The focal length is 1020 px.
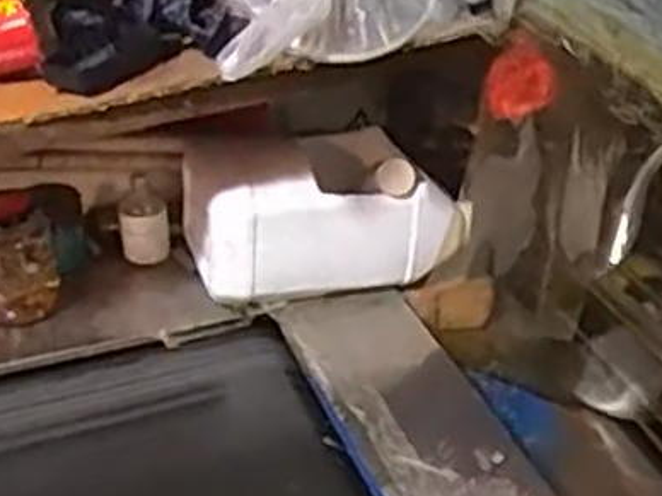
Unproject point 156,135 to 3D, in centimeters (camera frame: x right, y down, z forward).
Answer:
(-18.6, -12.0, 108.1)

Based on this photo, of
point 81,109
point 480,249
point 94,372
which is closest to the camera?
point 81,109

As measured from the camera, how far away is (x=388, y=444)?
86.1cm

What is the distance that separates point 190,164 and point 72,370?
0.890 feet

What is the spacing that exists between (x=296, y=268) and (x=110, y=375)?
0.695 ft

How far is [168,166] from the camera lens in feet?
3.648

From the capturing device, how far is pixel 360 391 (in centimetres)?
92.7

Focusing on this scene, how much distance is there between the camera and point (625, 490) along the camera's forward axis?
0.920 metres

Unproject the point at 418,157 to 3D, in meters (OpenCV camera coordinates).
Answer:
(0.108, -0.111, 1.253)

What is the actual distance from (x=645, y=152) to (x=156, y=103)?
394 millimetres

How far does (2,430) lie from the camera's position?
89.1 cm

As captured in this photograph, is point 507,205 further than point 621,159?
Yes

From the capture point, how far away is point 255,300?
3.369 ft

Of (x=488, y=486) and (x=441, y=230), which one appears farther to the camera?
(x=441, y=230)

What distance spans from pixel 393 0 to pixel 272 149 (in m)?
0.295

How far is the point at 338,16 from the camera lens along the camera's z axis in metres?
0.852

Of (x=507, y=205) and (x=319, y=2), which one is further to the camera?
(x=507, y=205)

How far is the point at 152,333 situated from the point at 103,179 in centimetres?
22.6

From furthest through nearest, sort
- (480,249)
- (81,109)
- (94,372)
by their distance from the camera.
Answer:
(480,249) > (94,372) > (81,109)

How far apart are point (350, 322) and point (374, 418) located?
15.7 centimetres

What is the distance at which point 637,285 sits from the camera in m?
1.309

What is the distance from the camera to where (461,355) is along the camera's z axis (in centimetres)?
110.4

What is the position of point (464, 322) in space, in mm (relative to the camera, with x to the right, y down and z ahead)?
(144, 81, 1097)
